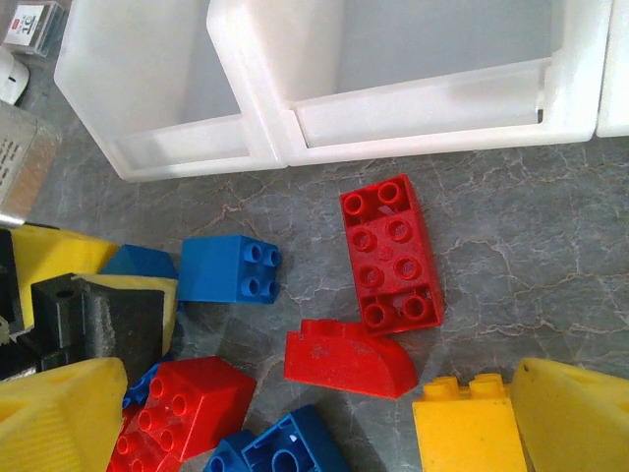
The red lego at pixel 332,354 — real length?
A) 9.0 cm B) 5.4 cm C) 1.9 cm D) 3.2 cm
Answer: B
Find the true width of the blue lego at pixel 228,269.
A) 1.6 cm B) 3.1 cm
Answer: B
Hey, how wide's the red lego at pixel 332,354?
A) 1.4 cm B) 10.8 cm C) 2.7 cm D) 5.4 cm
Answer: C
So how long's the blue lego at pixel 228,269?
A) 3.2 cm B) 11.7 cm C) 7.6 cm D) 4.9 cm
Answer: D
